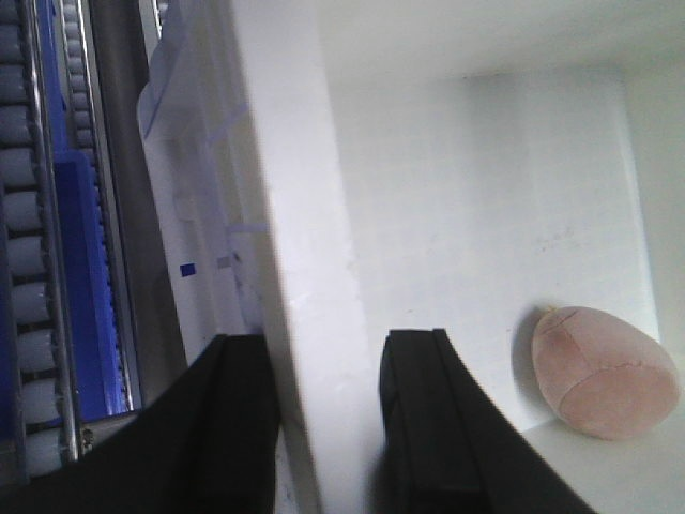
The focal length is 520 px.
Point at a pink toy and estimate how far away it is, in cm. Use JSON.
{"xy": [605, 369], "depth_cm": 33.9}
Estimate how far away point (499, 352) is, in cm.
36.7
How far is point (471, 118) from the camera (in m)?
0.368
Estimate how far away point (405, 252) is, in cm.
34.9
